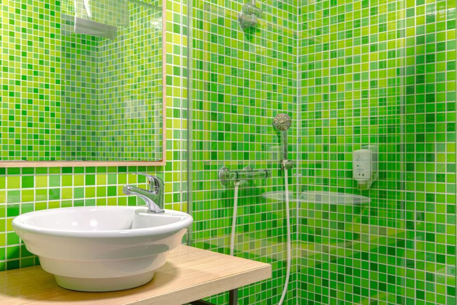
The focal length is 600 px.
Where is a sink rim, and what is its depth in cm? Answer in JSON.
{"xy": [103, 233], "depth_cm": 157.8}
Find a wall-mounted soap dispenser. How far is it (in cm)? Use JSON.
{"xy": [364, 167], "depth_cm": 206.2}
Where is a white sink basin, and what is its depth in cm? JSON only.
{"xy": [101, 243], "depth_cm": 158.4}
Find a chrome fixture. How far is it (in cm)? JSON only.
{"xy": [283, 128], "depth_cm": 226.4}
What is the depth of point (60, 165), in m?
2.017
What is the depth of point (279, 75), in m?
2.275
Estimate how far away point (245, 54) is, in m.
2.348
